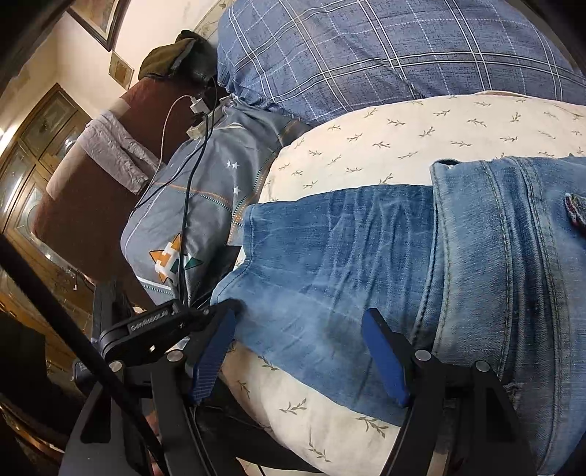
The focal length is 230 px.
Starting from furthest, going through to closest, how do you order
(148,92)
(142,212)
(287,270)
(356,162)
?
1. (148,92)
2. (142,212)
3. (356,162)
4. (287,270)

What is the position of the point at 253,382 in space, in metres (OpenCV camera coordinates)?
(-0.039, 0.121, 0.179)

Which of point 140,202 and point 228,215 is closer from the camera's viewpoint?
point 228,215

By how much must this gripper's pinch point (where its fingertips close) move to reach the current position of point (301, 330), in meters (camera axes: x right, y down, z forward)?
(0.003, 0.026, 0.037)

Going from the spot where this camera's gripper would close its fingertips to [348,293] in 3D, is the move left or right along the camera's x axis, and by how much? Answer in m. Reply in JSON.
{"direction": "right", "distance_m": 0.037}

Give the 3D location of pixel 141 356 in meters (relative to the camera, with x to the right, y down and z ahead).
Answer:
(-0.107, 0.073, 0.116)

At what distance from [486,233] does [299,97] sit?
45.7cm

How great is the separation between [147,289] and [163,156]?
49.3cm

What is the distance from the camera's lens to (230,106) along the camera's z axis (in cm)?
49.4

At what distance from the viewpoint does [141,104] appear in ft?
1.72

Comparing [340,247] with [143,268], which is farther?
[143,268]

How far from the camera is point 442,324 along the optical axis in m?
0.09

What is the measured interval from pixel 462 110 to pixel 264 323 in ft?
1.16

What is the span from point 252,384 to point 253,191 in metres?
0.31

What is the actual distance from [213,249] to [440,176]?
1.113 ft

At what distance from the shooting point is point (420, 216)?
151mm

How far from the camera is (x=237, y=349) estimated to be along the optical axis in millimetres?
208

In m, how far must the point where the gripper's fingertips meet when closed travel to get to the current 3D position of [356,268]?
0.06

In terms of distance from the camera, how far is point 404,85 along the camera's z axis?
27.2cm

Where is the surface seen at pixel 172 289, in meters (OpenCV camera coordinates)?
(-0.207, 0.067, 0.334)

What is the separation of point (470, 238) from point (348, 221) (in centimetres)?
10.4

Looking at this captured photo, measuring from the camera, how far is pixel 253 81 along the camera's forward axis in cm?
42.9

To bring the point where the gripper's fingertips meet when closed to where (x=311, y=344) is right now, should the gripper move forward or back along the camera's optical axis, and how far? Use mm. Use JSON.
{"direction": "forward", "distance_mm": 26}

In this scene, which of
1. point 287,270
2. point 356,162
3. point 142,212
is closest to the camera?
point 287,270

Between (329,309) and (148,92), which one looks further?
(148,92)

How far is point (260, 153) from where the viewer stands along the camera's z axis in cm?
41.2

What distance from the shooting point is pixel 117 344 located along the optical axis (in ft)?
0.32
